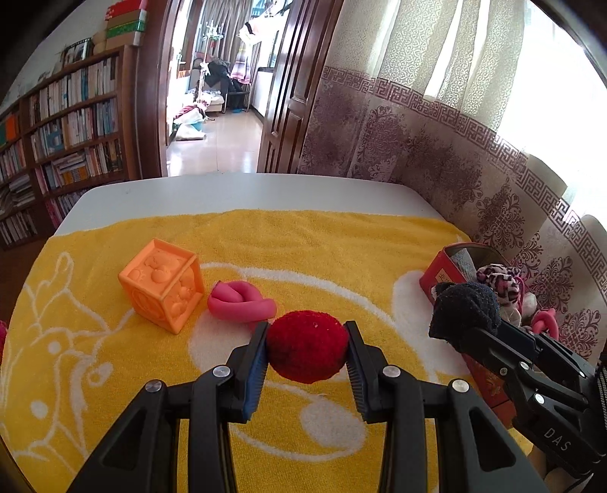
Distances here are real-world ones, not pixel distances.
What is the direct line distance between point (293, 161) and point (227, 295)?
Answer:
102.8 centimeters
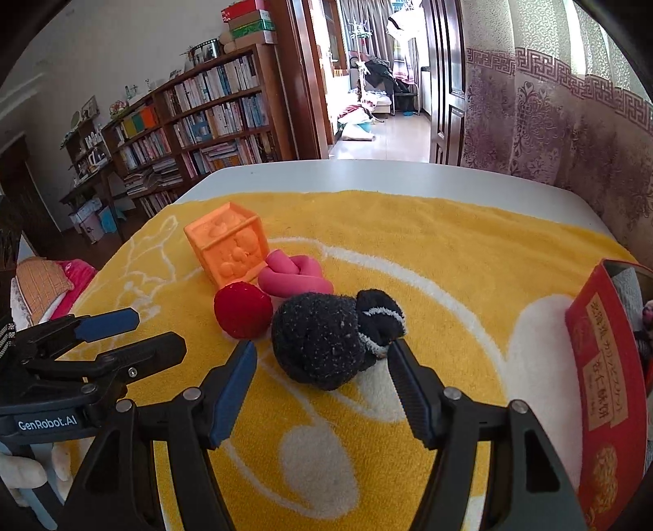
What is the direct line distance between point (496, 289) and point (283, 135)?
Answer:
145.2 centimeters
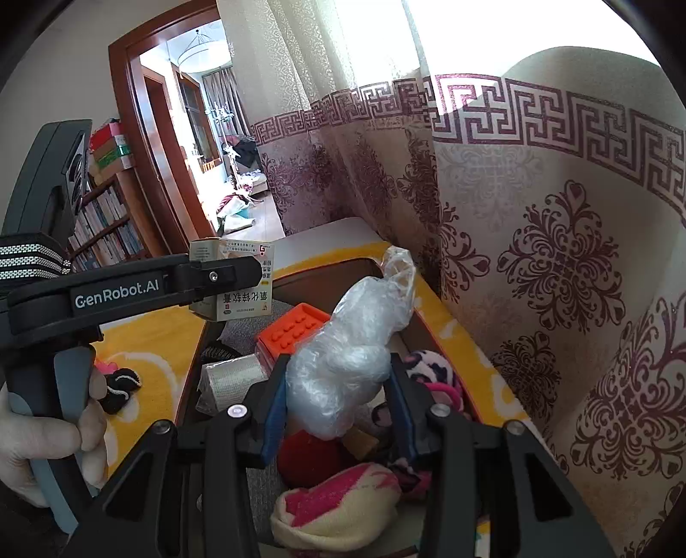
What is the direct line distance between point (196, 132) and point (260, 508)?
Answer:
423.7 centimeters
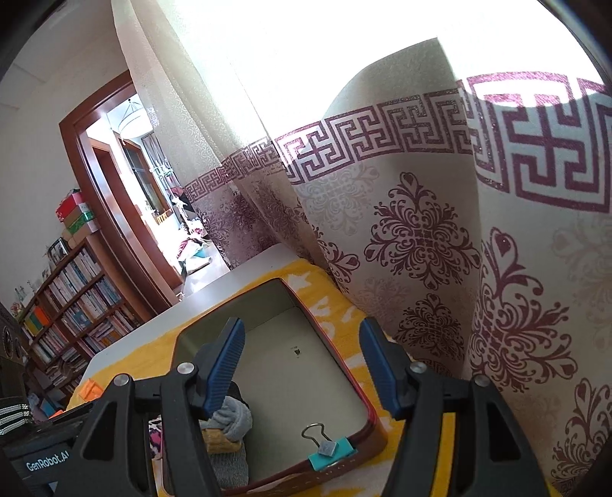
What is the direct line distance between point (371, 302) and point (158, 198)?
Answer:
456.0 centimeters
